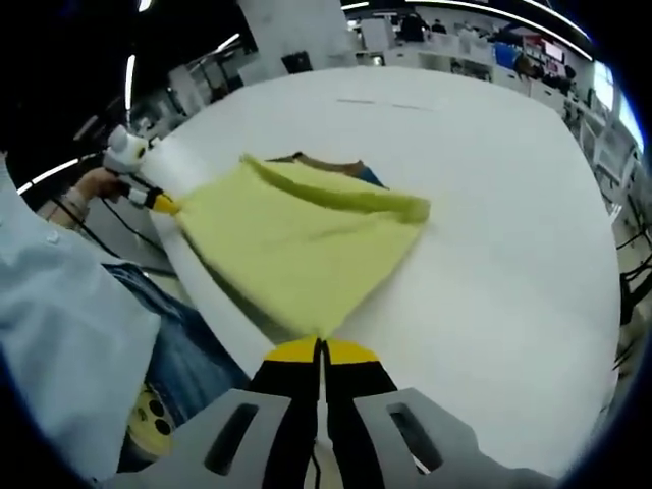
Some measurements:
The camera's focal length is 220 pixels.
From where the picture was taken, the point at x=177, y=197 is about 0.43 m away.
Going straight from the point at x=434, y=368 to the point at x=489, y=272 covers 0.10 m.
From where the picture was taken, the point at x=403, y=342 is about 0.15 m away.
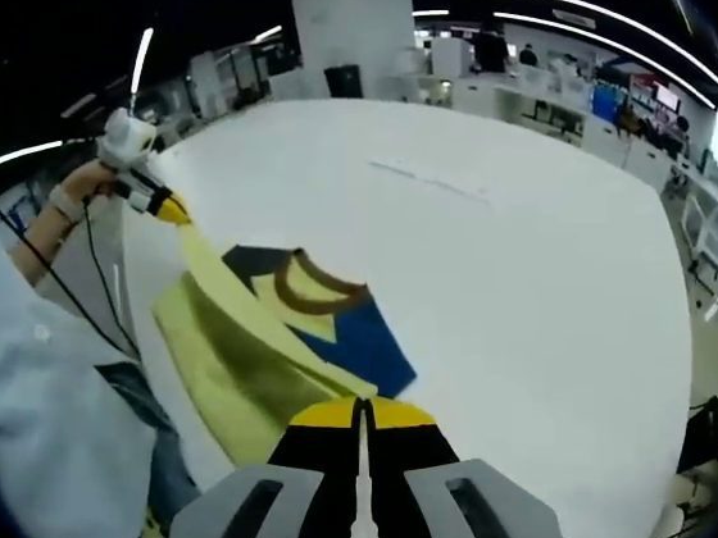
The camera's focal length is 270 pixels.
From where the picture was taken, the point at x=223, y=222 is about 0.48 m away.
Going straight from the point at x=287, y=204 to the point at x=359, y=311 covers 0.29 m.
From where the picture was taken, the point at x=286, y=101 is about 1.56 m away.
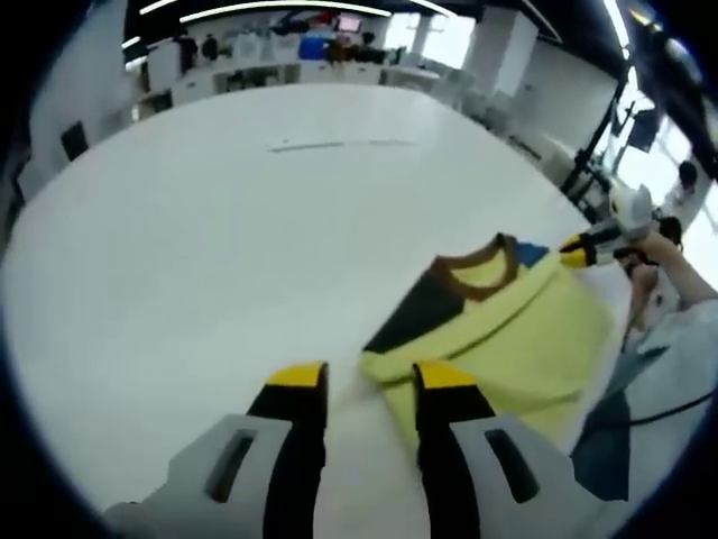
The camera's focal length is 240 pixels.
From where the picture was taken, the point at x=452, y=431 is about 0.06 m away.
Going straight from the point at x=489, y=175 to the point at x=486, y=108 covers 3.21 m.
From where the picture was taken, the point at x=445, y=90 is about 1.73 m away.
